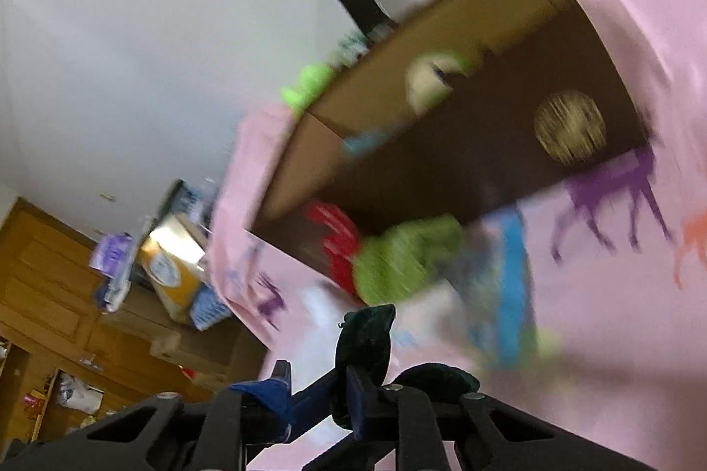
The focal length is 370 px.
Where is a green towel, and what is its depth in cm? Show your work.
Pixel: (393, 264)
Edge pixels: (354, 281), (461, 237)
Apparent size = √((461 − 354)² + (281 − 237)²) = 116 px
Real size ≈ 7.8 cm
Depth = focal length × real size / apparent size = 370 × 7.8 / 116 = 24.9 cm
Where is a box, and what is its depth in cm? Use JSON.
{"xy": [487, 147], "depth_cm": 18.4}
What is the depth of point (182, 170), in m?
1.21
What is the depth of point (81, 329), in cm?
200.2
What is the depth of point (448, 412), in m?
0.08
